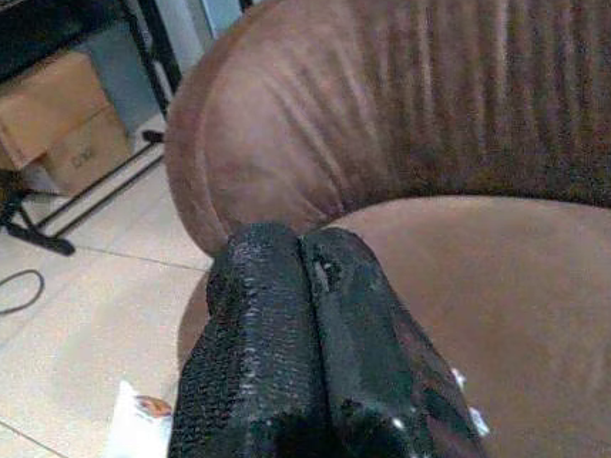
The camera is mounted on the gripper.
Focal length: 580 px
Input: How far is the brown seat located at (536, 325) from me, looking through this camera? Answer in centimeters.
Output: Roughly 59.4 centimeters from the viewpoint.
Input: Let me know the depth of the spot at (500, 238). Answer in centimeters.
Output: I'd estimate 72.8 centimeters.
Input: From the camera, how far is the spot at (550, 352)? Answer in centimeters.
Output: Approximately 56.5 centimeters.
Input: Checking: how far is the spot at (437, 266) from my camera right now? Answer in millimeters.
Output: I'd say 700 millimeters.
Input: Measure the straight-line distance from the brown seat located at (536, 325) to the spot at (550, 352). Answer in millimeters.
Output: About 35 millimeters.
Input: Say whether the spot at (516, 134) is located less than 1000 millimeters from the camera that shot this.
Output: yes
